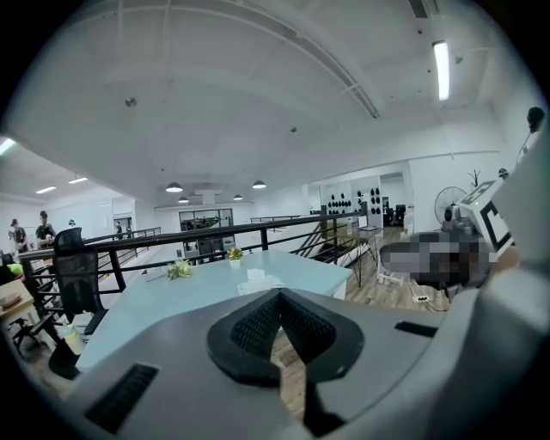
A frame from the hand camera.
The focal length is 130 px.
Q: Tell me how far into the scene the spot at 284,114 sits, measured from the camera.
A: The depth is 2.58 m.
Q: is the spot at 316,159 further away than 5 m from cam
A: No
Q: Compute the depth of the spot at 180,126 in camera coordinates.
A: The camera is 2.20 m from the spot at 180,126.
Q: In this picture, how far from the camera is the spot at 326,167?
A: About 3.53 m from the camera.
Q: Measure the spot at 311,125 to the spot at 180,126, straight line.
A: 3.35 m
